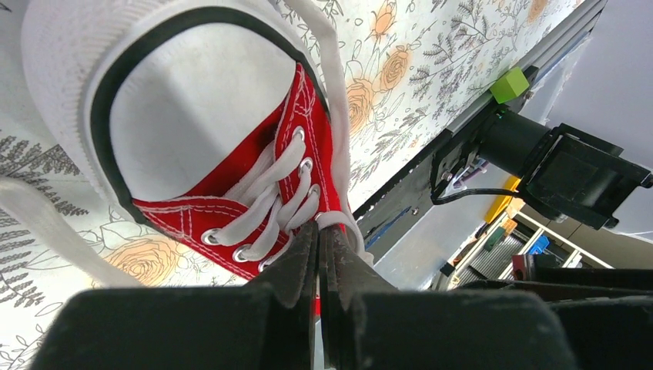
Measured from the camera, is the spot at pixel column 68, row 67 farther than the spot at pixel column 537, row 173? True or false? false
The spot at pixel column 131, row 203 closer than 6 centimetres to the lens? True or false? false
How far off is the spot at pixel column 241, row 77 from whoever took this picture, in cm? approx. 9.1 centimetres
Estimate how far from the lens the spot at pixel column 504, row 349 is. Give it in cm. approx. 2.9 centimetres
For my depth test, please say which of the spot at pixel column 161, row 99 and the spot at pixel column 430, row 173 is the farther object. the spot at pixel column 430, row 173
